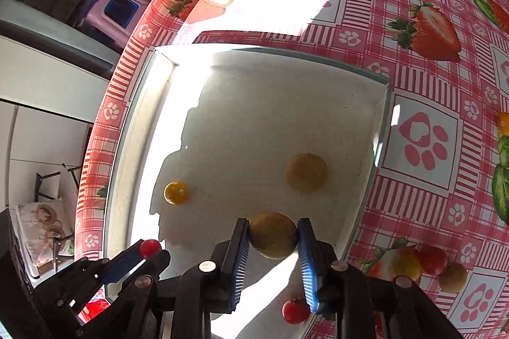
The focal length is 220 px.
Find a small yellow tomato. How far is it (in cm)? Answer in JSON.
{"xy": [176, 193], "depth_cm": 16.5}
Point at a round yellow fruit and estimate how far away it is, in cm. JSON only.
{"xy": [273, 234], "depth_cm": 10.4}
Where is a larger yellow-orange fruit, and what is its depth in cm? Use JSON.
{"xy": [306, 173], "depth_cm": 13.7}
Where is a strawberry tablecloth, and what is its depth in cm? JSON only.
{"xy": [418, 79], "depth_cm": 13.9}
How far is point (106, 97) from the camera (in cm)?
16.0
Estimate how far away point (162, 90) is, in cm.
19.7
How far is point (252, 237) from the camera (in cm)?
10.6
